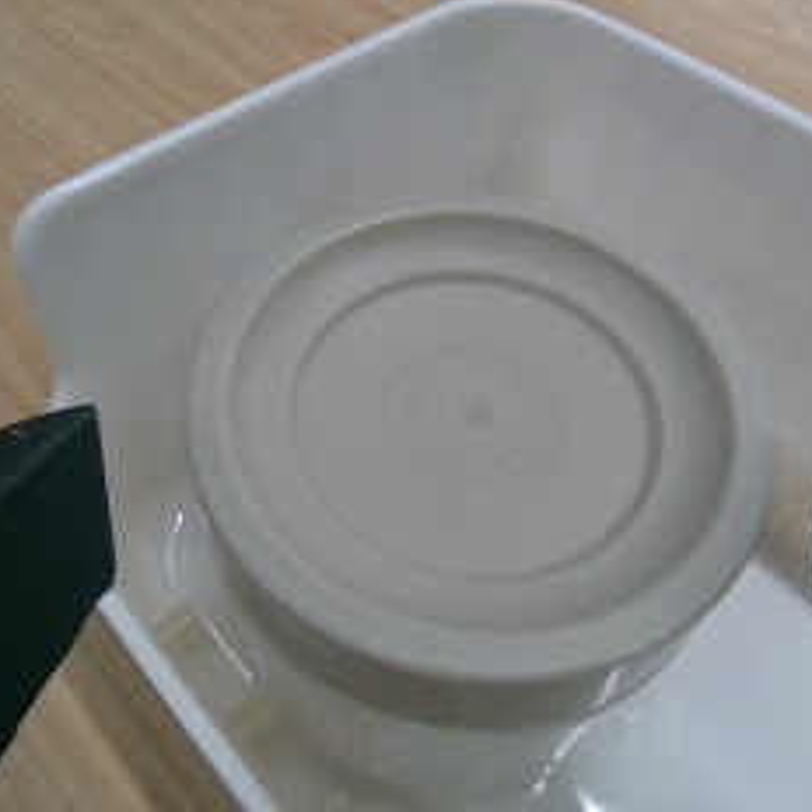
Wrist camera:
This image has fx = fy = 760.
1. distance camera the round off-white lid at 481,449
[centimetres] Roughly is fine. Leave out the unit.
10
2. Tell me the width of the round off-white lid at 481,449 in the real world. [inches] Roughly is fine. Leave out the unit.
3
